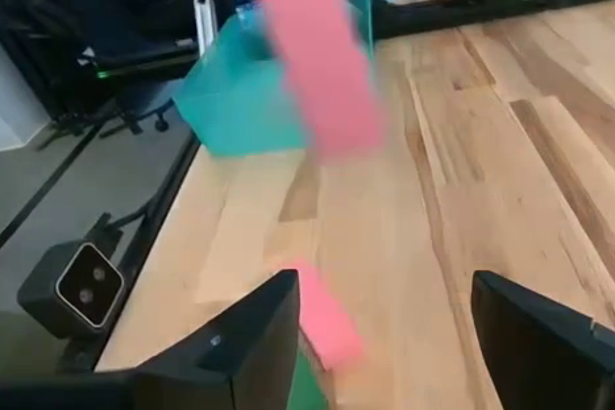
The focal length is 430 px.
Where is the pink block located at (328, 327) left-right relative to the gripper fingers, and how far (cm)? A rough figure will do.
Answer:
3 centimetres to the left.
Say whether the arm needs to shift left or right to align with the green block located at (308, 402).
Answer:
Left.
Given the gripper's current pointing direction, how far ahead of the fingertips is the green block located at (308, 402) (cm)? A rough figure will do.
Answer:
7 centimetres.
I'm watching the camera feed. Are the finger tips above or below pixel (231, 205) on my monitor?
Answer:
Below.
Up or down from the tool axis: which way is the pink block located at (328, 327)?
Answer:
Down.
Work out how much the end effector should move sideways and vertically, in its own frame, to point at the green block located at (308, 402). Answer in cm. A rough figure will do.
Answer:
3 centimetres to the left and 10 centimetres down.
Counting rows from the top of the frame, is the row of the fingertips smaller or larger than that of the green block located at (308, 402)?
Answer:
Smaller.
